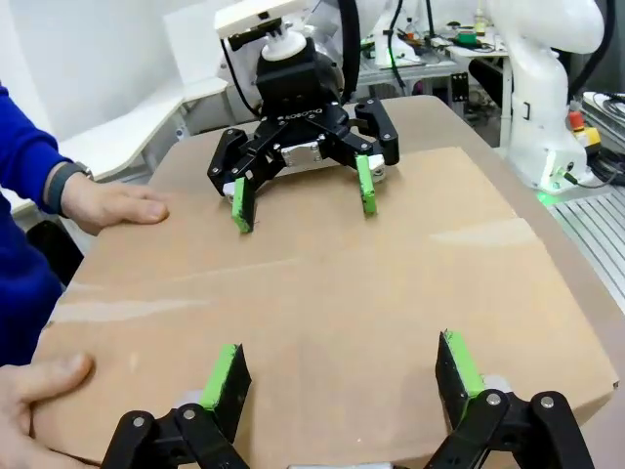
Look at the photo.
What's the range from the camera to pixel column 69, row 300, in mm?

226 millimeters

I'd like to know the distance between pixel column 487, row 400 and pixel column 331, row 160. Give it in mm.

251 millimeters

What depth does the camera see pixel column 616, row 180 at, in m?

0.550 meters

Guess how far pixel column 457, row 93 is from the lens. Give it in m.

1.436 meters

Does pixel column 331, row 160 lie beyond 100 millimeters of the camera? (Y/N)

Y

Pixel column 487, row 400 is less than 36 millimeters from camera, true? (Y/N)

N

